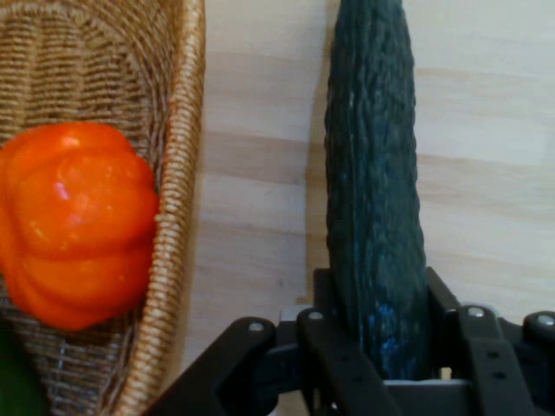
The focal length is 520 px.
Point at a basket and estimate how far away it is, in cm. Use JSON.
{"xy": [120, 64], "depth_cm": 28.4}
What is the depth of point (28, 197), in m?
0.18
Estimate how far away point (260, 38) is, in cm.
28.9
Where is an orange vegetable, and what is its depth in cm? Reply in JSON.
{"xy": [80, 198], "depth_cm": 18.4}
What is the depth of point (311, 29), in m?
0.29
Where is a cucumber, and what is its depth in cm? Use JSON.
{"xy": [375, 231], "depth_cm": 15.2}
